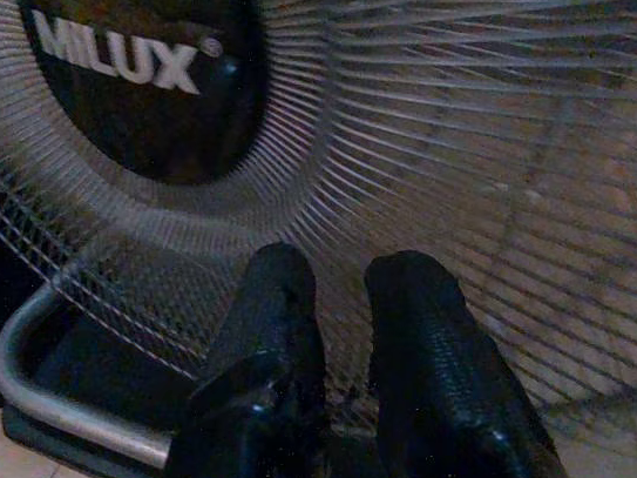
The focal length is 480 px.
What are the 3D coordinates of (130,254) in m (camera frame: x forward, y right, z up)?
(0.252, -0.100, -0.008)

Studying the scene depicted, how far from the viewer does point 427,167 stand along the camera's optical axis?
136 mm

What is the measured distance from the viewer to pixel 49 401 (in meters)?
0.343

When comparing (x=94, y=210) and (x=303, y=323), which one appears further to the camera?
(x=94, y=210)

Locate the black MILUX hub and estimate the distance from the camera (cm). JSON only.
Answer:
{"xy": [134, 60], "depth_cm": 14.4}

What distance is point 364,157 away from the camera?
5.62 inches

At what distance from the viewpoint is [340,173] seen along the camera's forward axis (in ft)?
0.493

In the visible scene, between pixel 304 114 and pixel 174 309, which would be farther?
pixel 174 309

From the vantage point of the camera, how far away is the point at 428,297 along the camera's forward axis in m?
0.073

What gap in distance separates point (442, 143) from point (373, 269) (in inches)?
2.09

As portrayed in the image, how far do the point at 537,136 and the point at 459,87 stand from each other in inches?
0.87

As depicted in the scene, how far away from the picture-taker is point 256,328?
67 mm

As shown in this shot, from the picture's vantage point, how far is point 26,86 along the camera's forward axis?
0.629ft

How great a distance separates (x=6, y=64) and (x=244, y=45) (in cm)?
12.2

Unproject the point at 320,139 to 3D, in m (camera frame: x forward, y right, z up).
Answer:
(0.146, 0.001, 0.031)

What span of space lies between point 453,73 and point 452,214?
0.044m

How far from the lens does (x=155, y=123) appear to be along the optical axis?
6.23 inches

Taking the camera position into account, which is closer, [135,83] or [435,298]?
[435,298]
